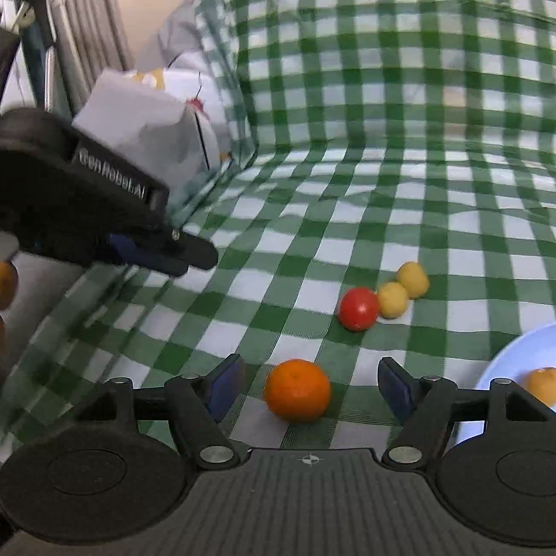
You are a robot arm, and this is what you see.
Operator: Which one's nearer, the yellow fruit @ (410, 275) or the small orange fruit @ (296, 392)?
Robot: The small orange fruit
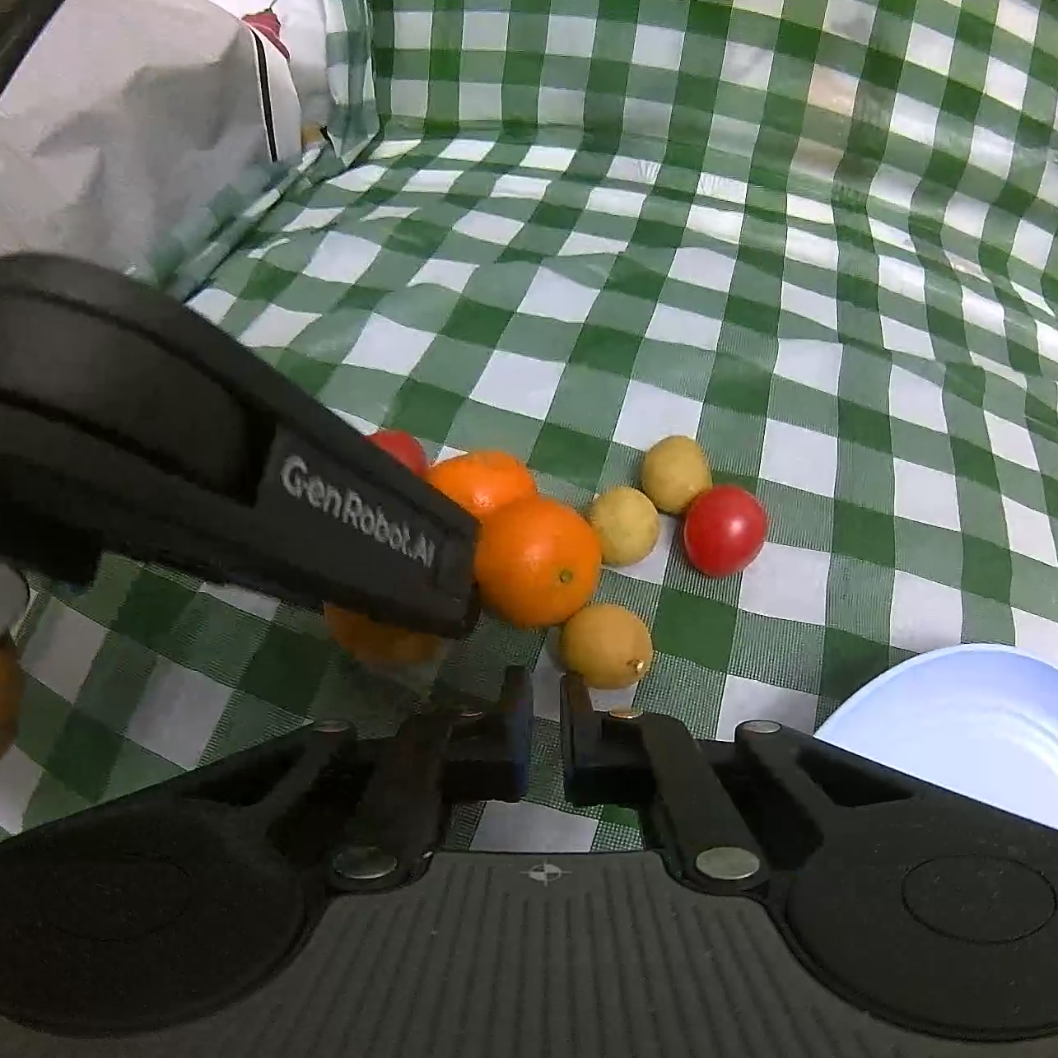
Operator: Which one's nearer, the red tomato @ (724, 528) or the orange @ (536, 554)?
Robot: The orange
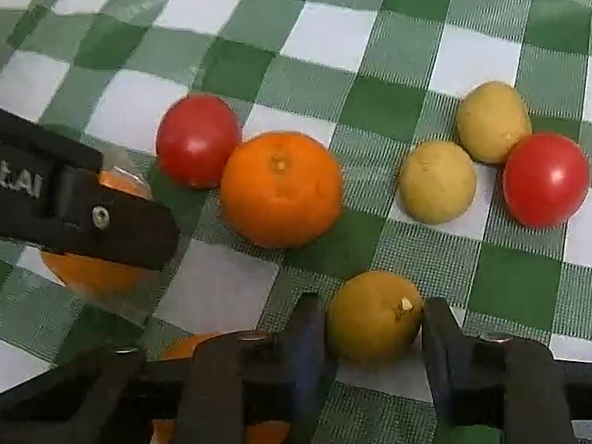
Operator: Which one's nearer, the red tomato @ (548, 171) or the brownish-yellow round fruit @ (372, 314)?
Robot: The brownish-yellow round fruit
